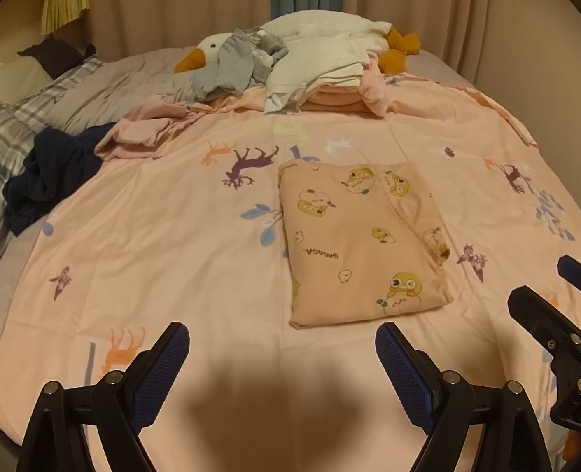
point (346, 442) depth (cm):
16
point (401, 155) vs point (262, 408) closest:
point (262, 408)
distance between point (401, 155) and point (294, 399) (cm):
43
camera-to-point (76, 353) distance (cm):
19
